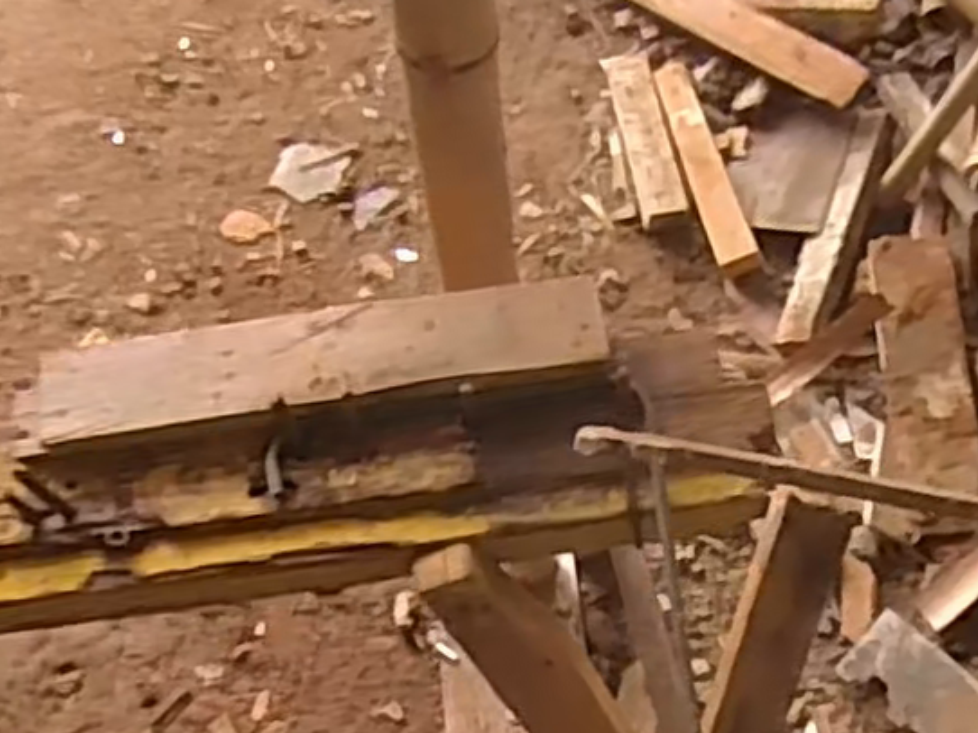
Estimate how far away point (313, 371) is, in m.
0.694
